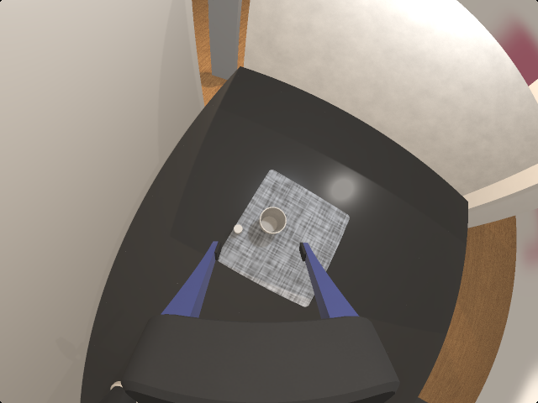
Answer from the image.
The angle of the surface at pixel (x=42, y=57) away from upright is 0°.
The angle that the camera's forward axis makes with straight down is 17°.
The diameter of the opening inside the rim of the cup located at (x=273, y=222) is 5.3 centimeters.
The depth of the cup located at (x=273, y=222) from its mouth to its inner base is 5.6 centimeters.
